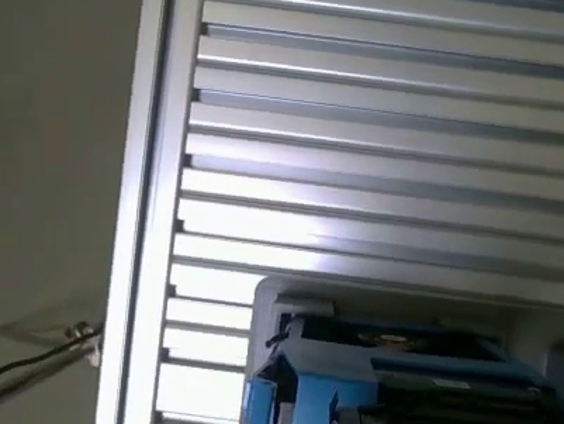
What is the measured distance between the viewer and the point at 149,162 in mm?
347

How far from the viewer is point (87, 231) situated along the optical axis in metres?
1.180

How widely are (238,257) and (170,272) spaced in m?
0.043

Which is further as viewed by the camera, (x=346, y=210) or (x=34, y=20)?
(x=34, y=20)

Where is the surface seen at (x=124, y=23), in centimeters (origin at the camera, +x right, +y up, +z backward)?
(-32.2, 38.5, -119.8)

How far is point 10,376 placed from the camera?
1.186 metres

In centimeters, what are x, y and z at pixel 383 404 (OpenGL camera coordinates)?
(3.3, -6.3, -17.5)

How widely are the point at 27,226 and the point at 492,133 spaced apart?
1087 millimetres

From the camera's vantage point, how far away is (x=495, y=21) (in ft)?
1.086

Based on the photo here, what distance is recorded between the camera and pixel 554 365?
0.302 meters

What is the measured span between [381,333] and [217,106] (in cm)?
16.7

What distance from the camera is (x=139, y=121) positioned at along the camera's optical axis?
344 millimetres

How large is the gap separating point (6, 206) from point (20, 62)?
0.301 metres

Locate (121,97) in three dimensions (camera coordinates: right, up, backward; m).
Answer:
(-0.328, 0.232, -1.190)

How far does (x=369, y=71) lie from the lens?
0.337 m

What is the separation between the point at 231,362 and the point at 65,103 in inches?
39.84

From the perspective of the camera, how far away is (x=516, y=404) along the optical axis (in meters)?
0.177

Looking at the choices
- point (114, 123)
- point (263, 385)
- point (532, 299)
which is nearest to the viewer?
point (263, 385)

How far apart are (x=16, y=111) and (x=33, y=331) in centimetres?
46.0

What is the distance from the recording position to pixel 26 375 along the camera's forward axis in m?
1.184

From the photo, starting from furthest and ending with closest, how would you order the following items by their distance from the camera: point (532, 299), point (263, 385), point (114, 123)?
point (114, 123)
point (532, 299)
point (263, 385)
